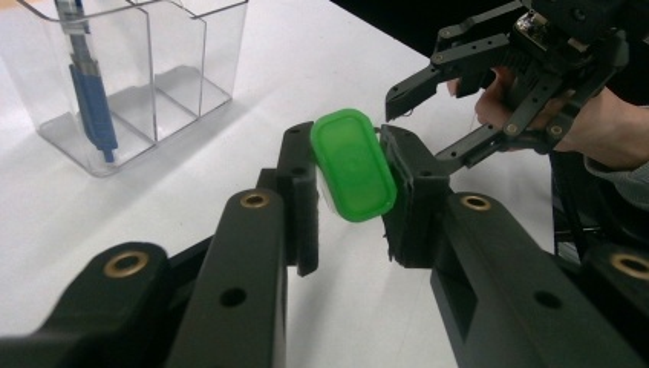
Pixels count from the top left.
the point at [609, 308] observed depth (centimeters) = 6.1
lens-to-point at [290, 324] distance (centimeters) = 18.6
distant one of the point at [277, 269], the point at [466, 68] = point at [466, 68]
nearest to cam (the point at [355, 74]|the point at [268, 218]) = point at [268, 218]
